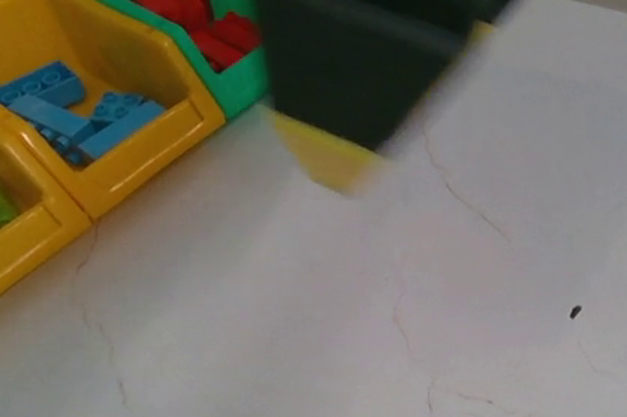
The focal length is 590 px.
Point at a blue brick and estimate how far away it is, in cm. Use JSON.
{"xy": [141, 115], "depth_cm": 41.8}
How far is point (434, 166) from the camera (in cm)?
44.7
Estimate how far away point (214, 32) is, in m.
0.50
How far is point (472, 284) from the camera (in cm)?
38.6
